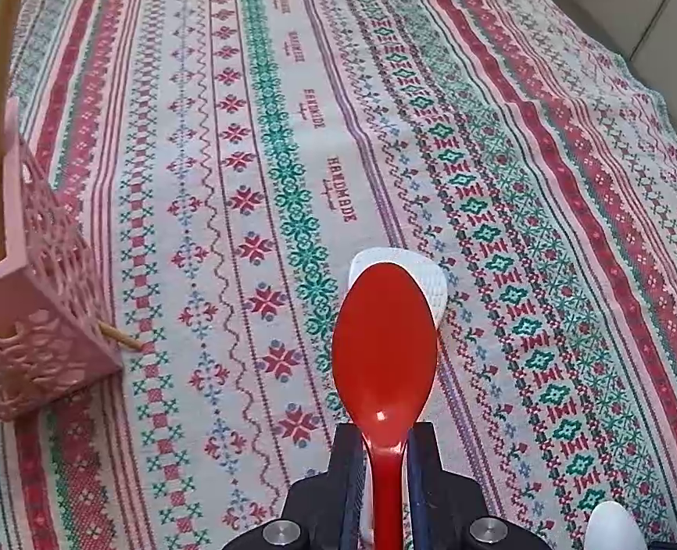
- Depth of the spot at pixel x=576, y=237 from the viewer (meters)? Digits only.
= 0.247
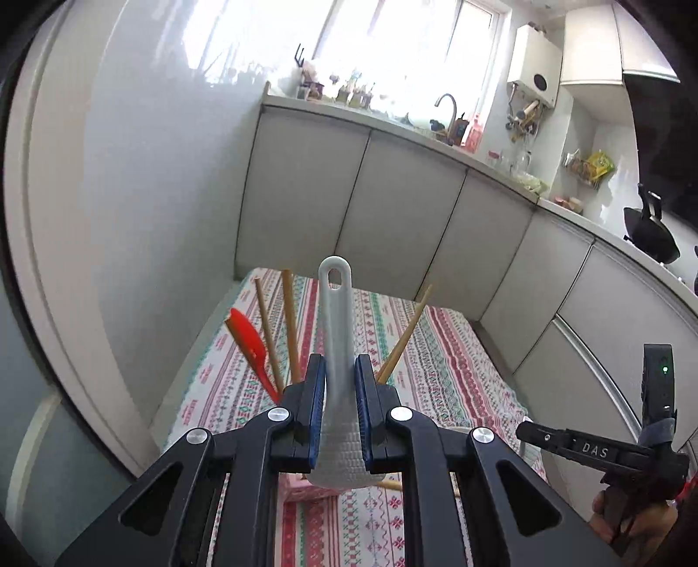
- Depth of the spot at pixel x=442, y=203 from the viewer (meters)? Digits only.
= 0.955
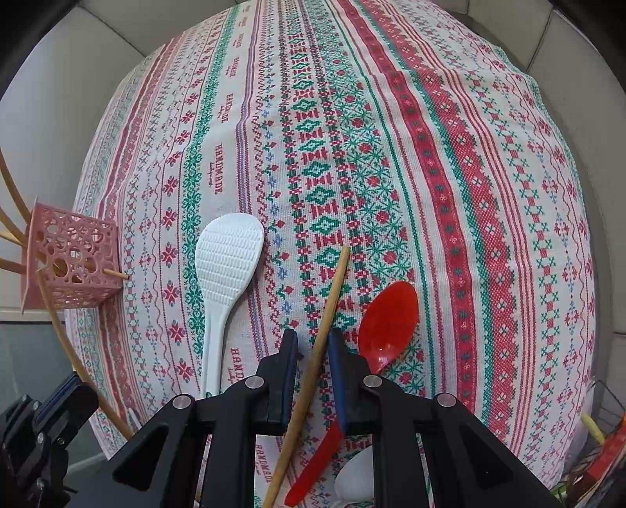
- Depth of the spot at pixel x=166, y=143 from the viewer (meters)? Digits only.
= 0.177
